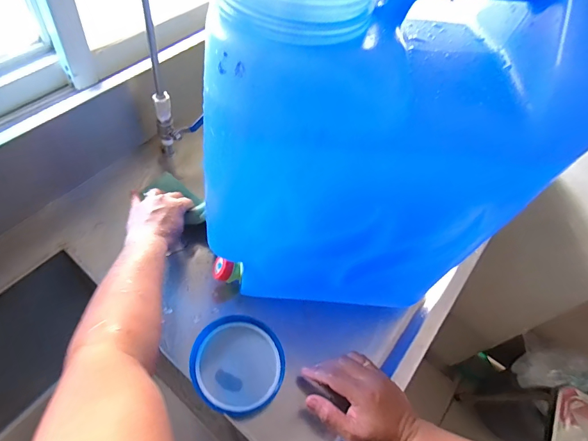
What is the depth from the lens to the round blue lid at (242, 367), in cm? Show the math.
Edges: (236, 315), (236, 419)
Actual span parallel to the image plane ≈ 14.1 cm
Span in pixels = 419 − 315 = 104 px
Focal length ≈ 370 px
Depth = focal length × actual span ÷ span in pixels = 370 × 14.1 ÷ 104 = 50.2 cm
